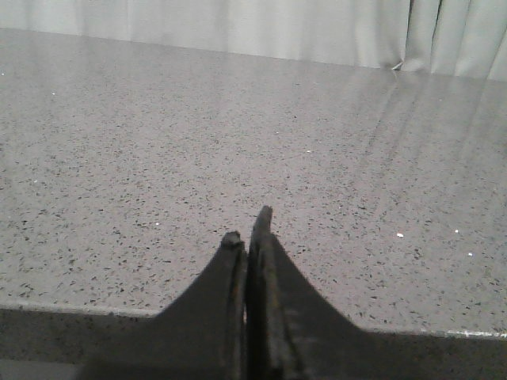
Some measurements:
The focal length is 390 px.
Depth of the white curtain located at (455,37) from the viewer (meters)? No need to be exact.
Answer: Around 0.74 m
